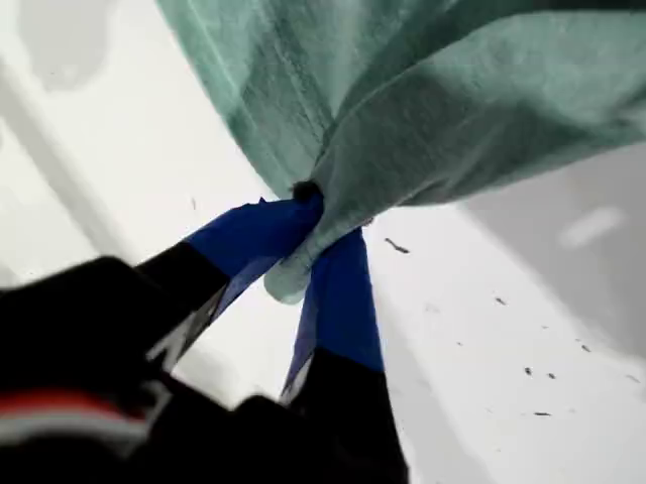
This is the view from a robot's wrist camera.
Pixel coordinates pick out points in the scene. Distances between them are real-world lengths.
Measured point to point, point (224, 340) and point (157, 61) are 0.169 meters apart.
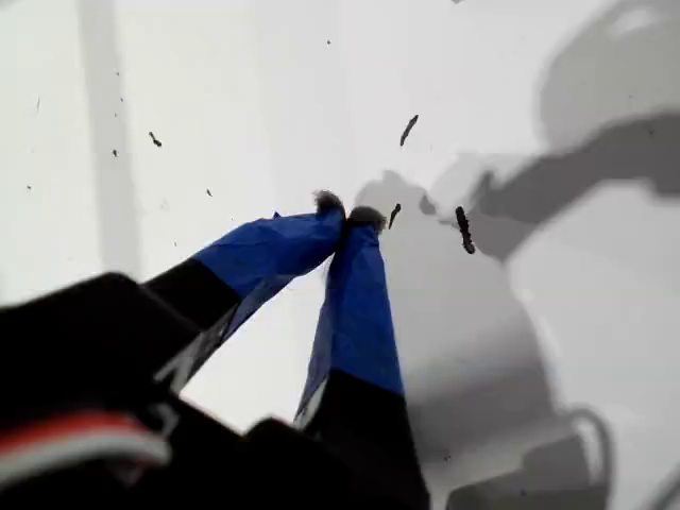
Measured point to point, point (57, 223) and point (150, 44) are 0.117 meters apart.
